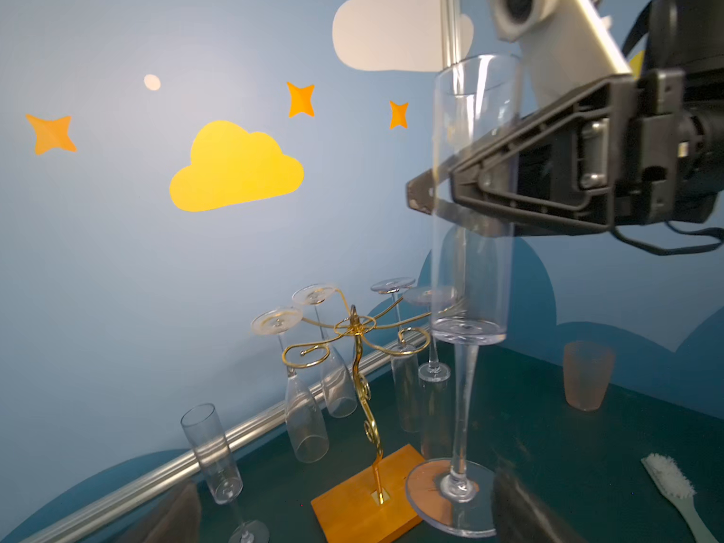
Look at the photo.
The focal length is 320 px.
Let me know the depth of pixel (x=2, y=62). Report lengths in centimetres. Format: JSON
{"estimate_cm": 38}

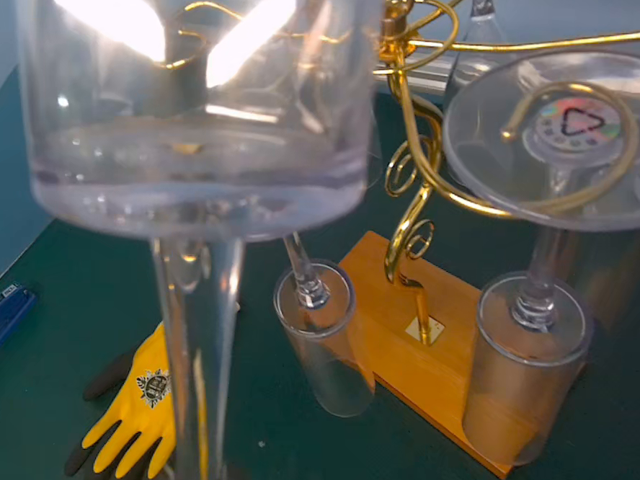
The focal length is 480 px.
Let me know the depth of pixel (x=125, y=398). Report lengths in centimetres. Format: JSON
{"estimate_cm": 49}

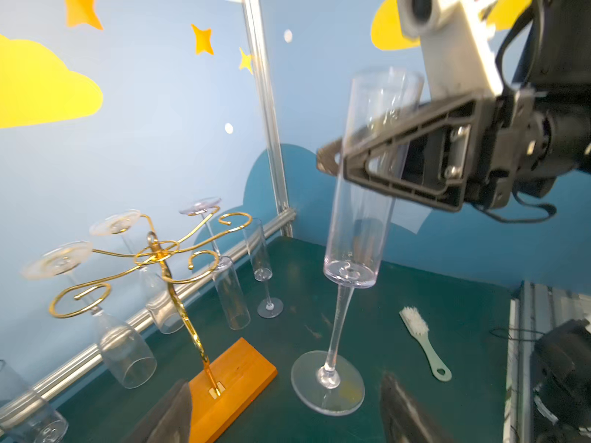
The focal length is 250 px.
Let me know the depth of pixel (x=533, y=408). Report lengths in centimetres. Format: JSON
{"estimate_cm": 39}

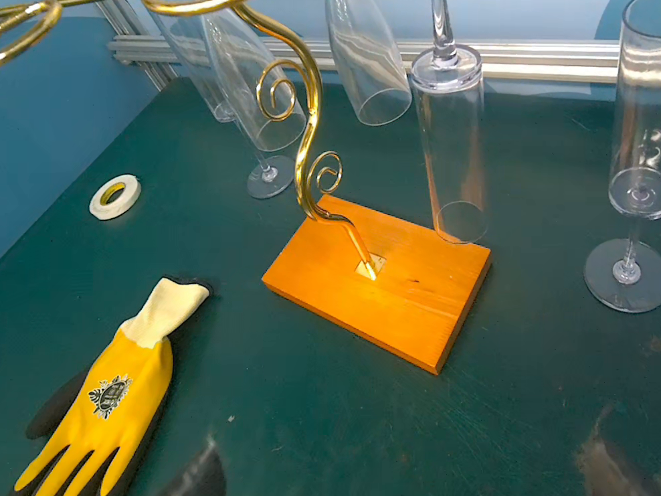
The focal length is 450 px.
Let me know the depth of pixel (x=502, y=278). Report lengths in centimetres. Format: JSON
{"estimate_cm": 42}

